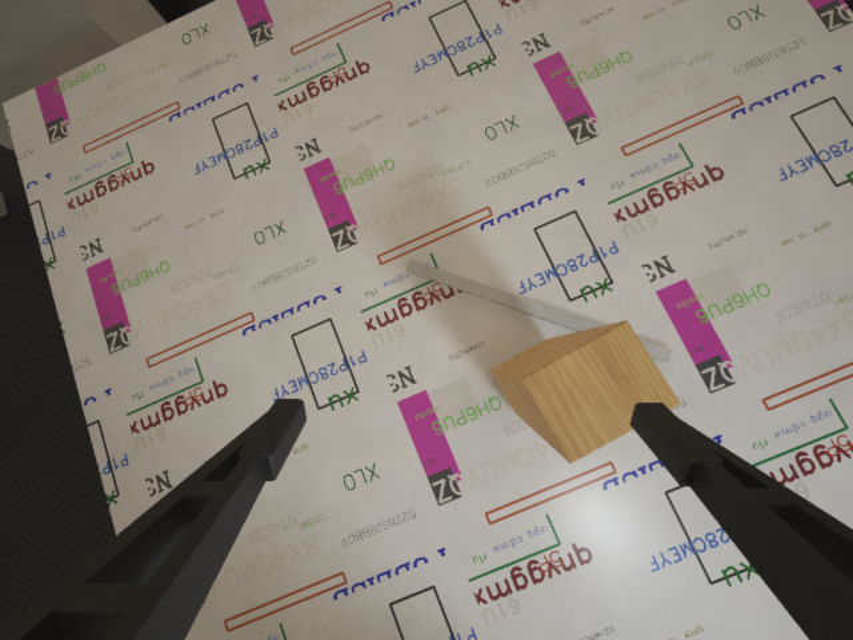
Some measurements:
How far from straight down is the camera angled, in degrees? 8 degrees
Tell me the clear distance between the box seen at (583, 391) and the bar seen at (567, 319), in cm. 2 cm
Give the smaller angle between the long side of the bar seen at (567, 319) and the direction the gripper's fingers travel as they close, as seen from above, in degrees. 20 degrees
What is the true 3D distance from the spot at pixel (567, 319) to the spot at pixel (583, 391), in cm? 19 cm
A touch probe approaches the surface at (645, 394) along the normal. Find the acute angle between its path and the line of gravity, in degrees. 0 degrees
